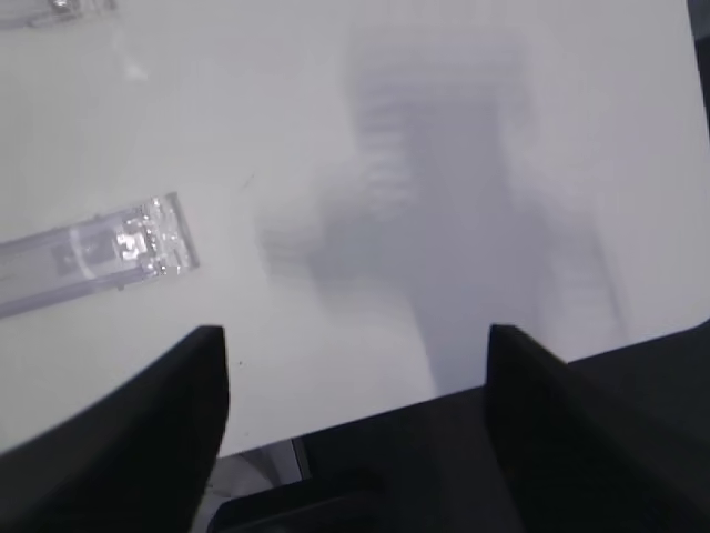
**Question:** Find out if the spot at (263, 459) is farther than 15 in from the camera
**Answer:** No

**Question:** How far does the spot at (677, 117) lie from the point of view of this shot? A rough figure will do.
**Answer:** 28 cm

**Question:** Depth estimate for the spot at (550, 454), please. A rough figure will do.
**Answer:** 9 cm

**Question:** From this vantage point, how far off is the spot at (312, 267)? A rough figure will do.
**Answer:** 27 cm

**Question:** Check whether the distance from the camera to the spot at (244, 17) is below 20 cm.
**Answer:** No

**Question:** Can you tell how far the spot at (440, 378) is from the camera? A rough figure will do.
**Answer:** 28 cm

